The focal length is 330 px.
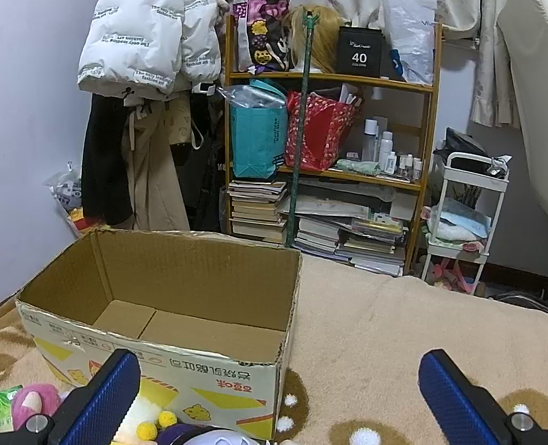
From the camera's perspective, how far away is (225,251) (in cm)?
32.9

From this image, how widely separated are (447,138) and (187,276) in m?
0.816

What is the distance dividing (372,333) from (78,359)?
326 millimetres

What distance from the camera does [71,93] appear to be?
1058mm

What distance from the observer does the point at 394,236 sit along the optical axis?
3.595ft

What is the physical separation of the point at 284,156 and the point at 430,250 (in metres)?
0.561

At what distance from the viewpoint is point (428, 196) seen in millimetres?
1029

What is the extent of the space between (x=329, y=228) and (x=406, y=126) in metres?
0.497

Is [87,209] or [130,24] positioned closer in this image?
[130,24]

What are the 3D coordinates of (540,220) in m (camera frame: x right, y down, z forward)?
(1.117, -0.041, 1.057)

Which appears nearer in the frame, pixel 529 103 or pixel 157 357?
pixel 157 357

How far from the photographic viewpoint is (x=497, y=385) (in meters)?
0.276

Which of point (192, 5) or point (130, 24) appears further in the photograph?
point (192, 5)

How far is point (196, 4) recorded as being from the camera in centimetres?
86.3

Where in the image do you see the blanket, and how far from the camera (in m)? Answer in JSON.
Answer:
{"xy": [386, 348], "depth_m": 0.348}

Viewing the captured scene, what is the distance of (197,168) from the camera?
124.0 cm

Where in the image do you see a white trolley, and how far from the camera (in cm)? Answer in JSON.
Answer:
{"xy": [463, 218], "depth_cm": 92.1}

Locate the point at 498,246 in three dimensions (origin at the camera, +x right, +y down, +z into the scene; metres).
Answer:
(0.971, 0.079, 1.187)

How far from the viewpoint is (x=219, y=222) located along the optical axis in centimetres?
130.7
